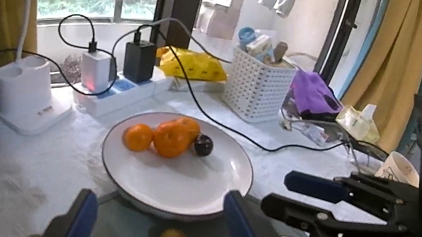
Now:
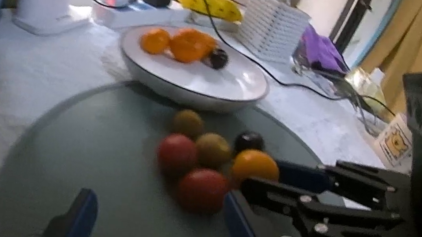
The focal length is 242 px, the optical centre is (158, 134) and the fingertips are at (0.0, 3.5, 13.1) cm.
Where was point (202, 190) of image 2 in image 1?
out of view
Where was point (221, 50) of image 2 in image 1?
[205, 136]
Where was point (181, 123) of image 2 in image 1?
out of view
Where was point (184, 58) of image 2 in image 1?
[167, 155]
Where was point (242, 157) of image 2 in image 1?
out of view
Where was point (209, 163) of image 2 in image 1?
out of view
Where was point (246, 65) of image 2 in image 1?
[231, 149]
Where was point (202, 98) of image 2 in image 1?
[185, 216]
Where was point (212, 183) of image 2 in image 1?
out of view
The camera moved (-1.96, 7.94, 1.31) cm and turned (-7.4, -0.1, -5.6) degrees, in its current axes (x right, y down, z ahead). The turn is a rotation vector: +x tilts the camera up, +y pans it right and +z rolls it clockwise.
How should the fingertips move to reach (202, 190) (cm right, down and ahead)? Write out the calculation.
Same point in image 1: out of view, so can't triangulate
Depth ≈ 14.5 cm
Right of the camera = (x - centre x) · depth / focal length = (202 - 158) · 14.5 / 242 = 2.6 cm
Down from the camera = (y - centre y) · depth / focal length = (190 - 134) · 14.5 / 242 = 3.4 cm
Offset = (right, down, depth) - fingertips = (2.6, 3.4, 14.5) - (0.0, 3.5, 13.1) = (2.6, -0.1, 1.4) cm
If I closed now, would that point be between the fingertips? maybe
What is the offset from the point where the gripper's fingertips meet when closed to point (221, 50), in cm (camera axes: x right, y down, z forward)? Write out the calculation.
Same point in image 1: (205, 136)
Lens distortion: too large to triangulate
Depth ≈ 29.5 cm
Right of the camera ≈ 8.2 cm
Down from the camera ≈ -11.0 cm
Offset = (right, down, depth) - fingertips = (8.2, -11.0, 29.5) - (0.0, 3.5, 13.1) = (8.2, -14.5, 16.4) cm
If I closed now, would that point be between the fingertips? no
